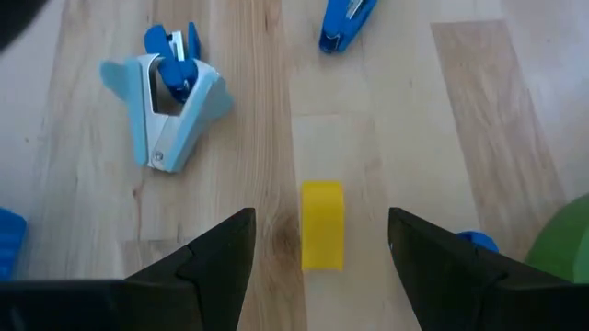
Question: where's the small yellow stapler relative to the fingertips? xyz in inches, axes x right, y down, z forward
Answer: (0.0, 0.2, 0.5)

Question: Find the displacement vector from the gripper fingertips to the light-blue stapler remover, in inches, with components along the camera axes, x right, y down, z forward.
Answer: (-3.0, -2.1, 1.9)

